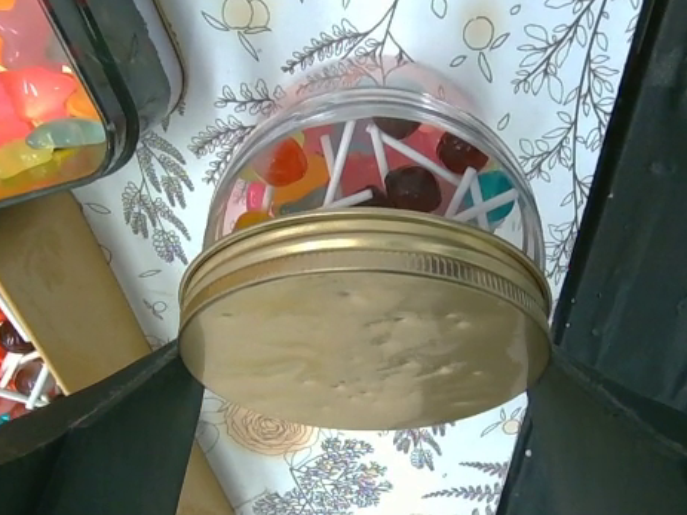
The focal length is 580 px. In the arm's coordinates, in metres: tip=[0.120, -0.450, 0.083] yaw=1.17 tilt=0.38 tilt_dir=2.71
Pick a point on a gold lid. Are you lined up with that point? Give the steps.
Gold lid: at (346, 319)
Spot straight below the gripper: (364, 351)
Gap right in the image ≈ -0.004 m
Gap up in the image ≈ 0.027 m
Image right, in the arm's axes = (cos(yaw), sin(yaw)) = (cos(1.17), sin(1.17)) = (0.390, 0.921)
Image up, in the arm's axes = (-sin(yaw), cos(yaw)) = (-0.921, 0.390)
Move = gap right · image right + gap up · image up = -0.004 · (0.390, 0.921) + 0.027 · (-0.921, 0.390) = (-0.026, 0.007) m
Target = tip + move = (0.120, -0.450) + (-0.026, 0.007) = (0.094, -0.443) m
Distance to move = √((-0.026)² + 0.007²) = 0.027 m
Lined up (within 0.02 m)? 0.027 ≥ 0.02, so no
